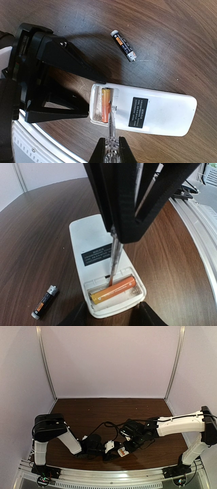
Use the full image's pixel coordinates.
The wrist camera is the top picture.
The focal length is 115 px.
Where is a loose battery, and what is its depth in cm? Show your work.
Position in the image: (123, 45)
Edge pixels: (112, 30), (134, 60)
Span in the image = √((134 - 112)² + (60 - 30)²) = 37 px
Actual span ≈ 4.4 cm
Depth = focal length × actual span / span in the image = 115 × 4.4 / 37 = 13.7 cm
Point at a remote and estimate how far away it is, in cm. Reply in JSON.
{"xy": [163, 109], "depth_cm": 12.1}
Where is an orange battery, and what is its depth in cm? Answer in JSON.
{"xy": [106, 105], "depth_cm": 13.2}
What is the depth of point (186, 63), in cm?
12.7
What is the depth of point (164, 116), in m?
0.121
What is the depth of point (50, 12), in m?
0.144
